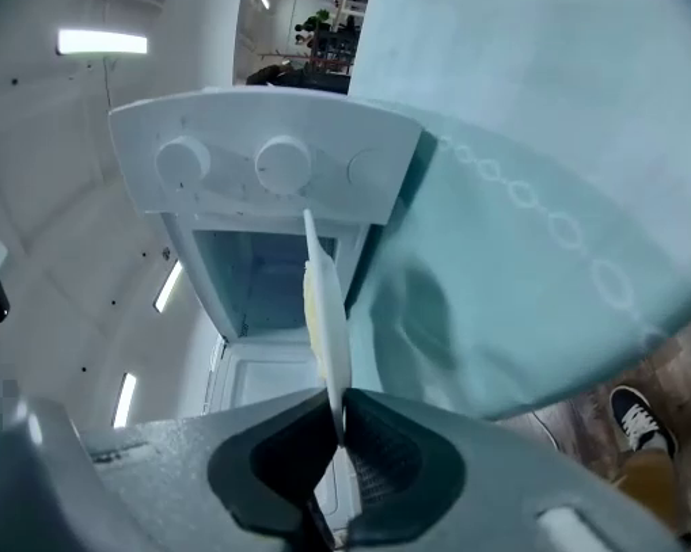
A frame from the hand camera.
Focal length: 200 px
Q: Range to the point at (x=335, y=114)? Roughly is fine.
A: It's about 11 centimeters away.
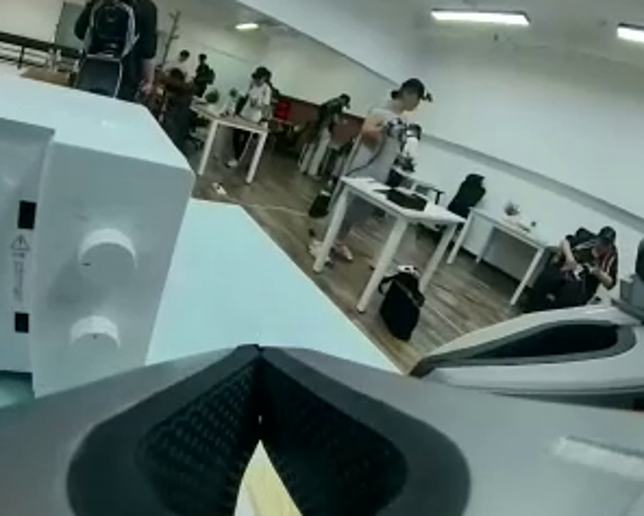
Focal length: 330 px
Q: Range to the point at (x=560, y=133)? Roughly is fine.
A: It's about 391 centimeters away.
